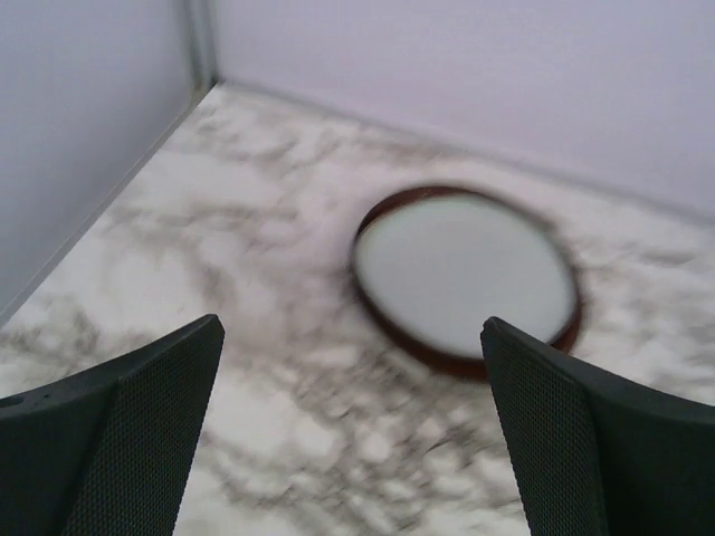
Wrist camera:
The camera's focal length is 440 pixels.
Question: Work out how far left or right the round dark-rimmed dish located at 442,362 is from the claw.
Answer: 6.9 cm to the right, approximately.

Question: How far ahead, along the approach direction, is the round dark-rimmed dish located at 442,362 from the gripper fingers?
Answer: The round dark-rimmed dish located at 442,362: 7.0 cm.

